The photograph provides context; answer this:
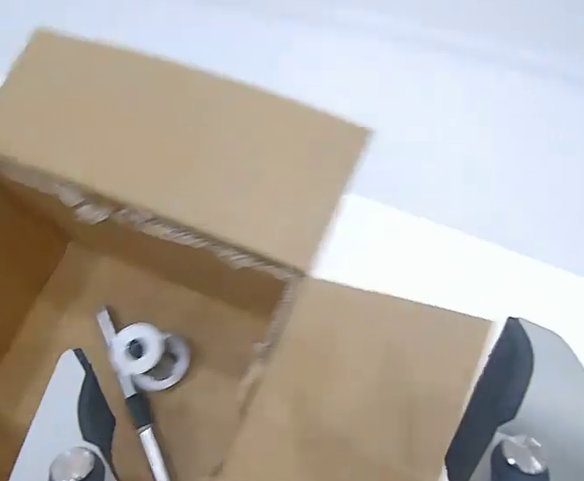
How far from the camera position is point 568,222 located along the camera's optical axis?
3.601ft

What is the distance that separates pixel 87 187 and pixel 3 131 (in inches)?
3.65

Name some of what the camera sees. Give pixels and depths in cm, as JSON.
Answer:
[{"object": "pen", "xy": [154, 454], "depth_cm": 36.9}, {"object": "roll", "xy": [149, 356], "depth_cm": 35.8}]

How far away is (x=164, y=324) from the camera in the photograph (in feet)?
1.421

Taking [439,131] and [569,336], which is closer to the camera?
[569,336]

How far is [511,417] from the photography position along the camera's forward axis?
75 mm

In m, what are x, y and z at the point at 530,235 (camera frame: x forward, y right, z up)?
(1.091, 0.617, 0.007)

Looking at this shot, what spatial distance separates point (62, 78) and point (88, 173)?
0.312 feet

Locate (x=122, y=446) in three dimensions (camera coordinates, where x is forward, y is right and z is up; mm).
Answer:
(388, -164, -198)

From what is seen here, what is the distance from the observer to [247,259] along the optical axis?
29.0 centimetres

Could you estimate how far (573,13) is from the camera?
139.0 cm

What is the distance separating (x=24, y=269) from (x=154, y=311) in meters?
0.134

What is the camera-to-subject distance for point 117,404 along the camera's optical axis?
0.403 metres

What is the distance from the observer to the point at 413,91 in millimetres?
1311

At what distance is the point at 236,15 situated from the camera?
149.1 centimetres

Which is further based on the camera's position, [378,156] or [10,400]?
[378,156]

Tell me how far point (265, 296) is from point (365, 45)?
1.252 metres

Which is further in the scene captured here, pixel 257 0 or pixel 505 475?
pixel 257 0
